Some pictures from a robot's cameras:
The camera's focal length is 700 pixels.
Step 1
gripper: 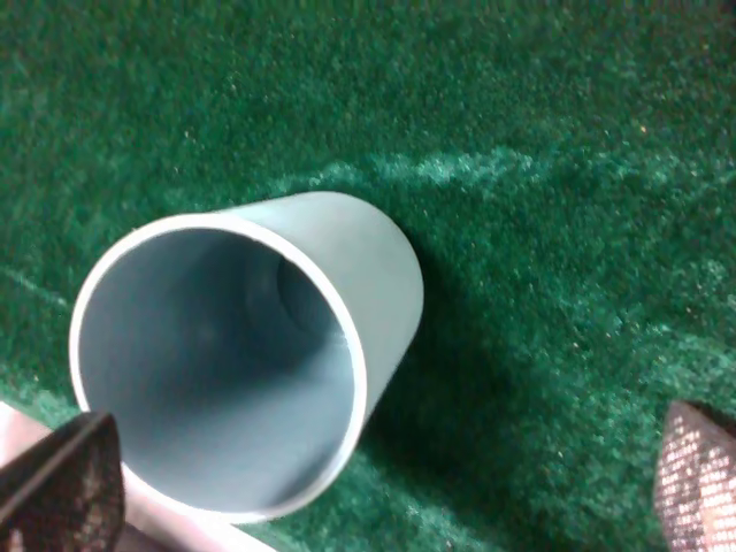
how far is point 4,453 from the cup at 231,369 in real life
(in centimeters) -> 15.5
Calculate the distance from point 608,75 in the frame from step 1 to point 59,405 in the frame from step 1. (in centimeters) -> 25.1
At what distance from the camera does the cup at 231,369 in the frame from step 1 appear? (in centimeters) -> 22.8
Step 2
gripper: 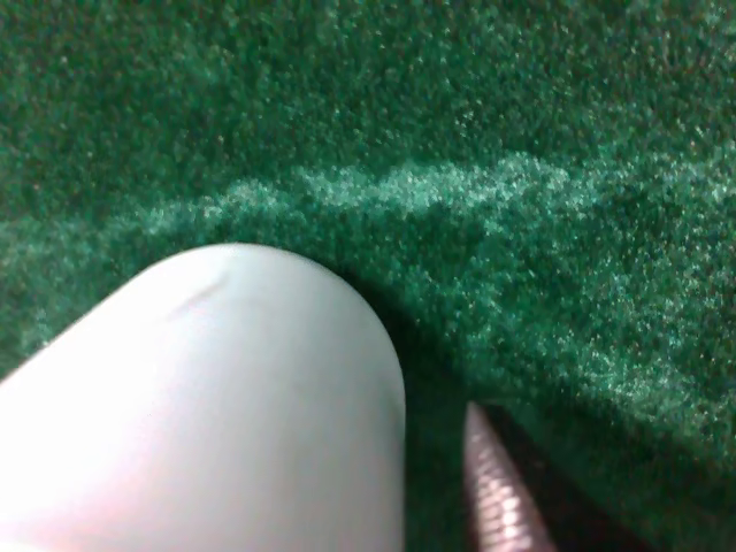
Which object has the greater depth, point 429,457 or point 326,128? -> point 429,457
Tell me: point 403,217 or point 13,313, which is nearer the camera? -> point 403,217
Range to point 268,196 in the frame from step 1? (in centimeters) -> 25.6
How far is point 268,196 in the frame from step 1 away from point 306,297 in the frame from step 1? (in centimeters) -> 4.0
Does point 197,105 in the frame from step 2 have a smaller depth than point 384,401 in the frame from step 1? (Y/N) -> Y
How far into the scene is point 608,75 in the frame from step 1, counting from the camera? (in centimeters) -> 22.1
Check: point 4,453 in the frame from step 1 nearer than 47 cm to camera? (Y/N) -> Y
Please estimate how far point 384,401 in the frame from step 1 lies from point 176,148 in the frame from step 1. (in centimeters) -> 12.2
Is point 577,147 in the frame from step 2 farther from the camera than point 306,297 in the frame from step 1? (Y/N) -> N
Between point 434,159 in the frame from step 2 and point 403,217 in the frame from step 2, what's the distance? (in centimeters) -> 1.4
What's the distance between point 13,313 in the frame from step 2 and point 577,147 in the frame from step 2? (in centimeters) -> 13.9
